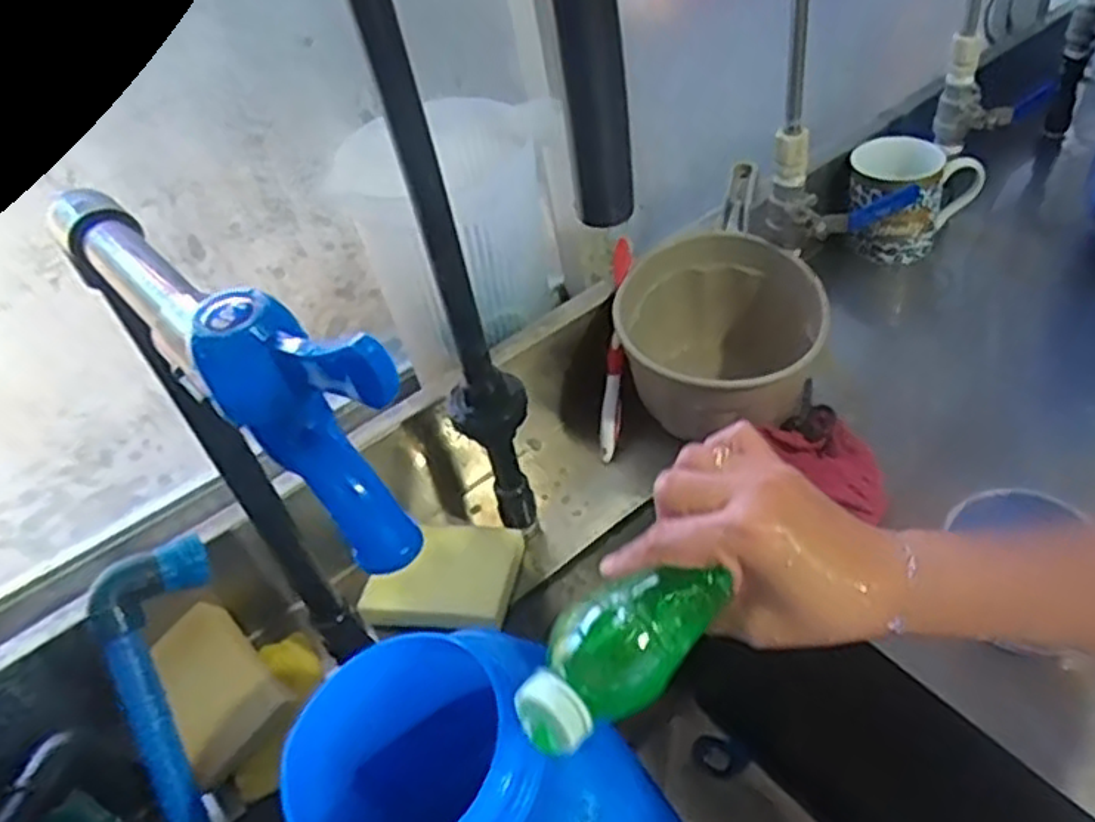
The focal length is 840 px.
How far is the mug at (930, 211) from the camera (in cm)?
85.2
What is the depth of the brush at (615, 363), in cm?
70.2
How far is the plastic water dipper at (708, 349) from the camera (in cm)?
70.6
